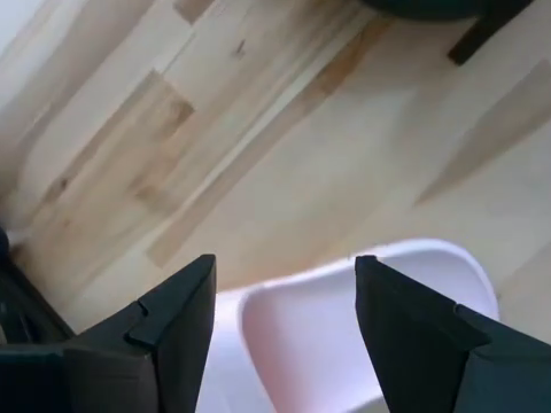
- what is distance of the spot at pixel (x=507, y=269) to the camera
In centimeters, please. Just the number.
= 24
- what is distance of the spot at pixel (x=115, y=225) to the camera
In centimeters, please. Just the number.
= 27
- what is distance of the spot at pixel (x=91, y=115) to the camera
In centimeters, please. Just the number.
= 27
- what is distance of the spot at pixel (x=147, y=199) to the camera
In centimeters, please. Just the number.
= 27
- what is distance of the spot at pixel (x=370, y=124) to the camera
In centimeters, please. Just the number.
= 25
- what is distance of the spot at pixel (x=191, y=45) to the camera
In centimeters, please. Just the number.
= 26
